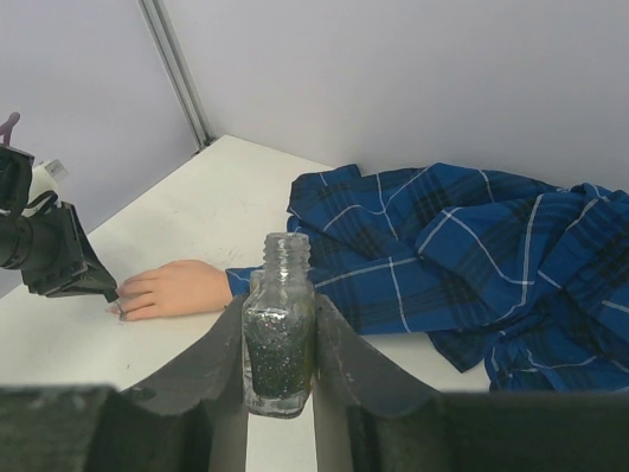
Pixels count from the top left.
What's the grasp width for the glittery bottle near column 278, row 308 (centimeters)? 1.7 cm
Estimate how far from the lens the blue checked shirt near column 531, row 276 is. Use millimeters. 416 mm
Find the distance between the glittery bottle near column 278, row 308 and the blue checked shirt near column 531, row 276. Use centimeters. 37.9 cm
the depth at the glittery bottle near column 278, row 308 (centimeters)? 10.9 cm
